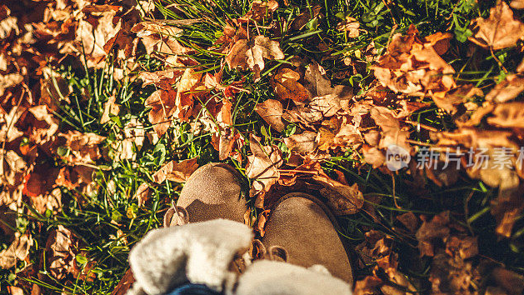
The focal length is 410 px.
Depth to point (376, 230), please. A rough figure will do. 55 cm, roughly.
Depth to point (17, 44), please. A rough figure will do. 69 cm, roughly.
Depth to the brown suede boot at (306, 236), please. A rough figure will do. 55 cm, roughly.
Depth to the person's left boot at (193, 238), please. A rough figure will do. 39 cm, roughly.
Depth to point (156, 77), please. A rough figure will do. 62 cm, roughly.
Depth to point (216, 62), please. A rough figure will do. 60 cm, roughly.
